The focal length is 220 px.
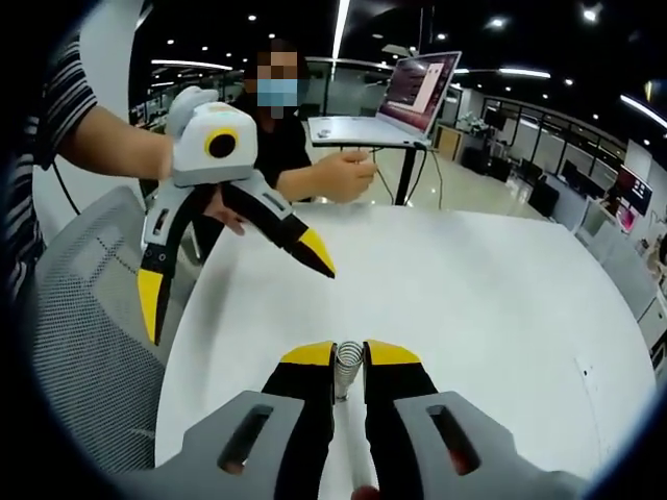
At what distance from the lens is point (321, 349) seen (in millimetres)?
96

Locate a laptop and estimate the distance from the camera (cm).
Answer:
(422, 88), 42.9 cm

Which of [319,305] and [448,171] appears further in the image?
[448,171]

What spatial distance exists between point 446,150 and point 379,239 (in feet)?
16.380

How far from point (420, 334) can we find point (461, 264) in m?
0.177

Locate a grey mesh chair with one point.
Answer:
[73,345]

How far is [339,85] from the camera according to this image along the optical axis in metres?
4.219

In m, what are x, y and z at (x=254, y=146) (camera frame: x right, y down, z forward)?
(-0.072, -0.084, 0.160)

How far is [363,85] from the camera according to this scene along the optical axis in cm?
421.3

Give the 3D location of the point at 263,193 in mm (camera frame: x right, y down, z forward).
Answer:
(-75, -51, 196)

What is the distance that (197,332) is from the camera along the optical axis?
20.6cm

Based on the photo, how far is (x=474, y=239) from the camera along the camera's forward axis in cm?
42.0

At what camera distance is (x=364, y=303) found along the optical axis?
271 millimetres

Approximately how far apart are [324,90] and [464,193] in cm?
390.1

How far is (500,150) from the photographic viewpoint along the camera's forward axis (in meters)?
3.752

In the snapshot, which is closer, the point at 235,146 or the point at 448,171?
the point at 235,146

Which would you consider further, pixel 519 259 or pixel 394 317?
pixel 519 259

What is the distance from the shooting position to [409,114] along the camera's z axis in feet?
1.607

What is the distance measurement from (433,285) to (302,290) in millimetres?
186
